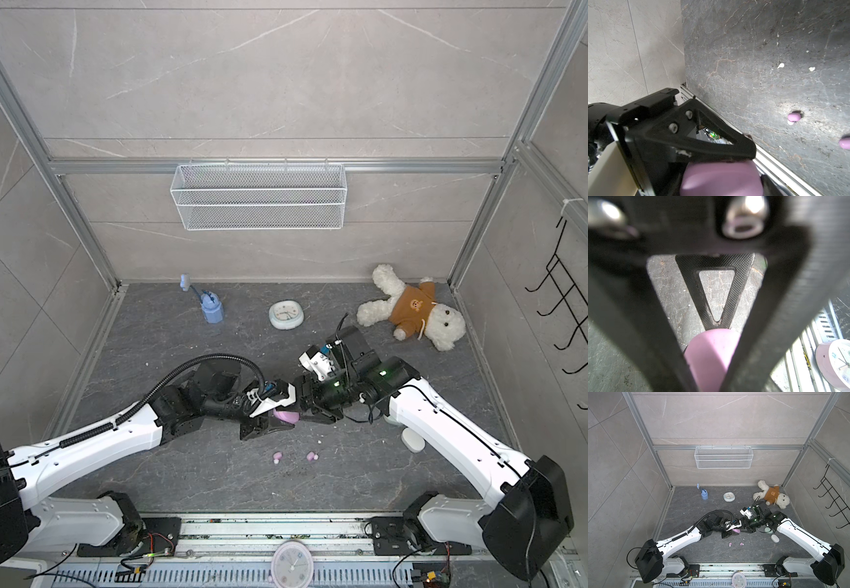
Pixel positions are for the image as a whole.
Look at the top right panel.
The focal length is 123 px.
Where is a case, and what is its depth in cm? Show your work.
Position in the image: (722, 187)
Endpoints: (680, 190), (762, 186)
Apparent size = √((762 − 680)² + (190 − 186)²) = 82 px
Real size ≈ 5.5 cm
Distance from the camera = focal length × real size / apparent size = 123 × 5.5 / 82 = 8.2 cm
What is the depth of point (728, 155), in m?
0.083
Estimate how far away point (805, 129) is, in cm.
22.8
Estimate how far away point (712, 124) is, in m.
0.107
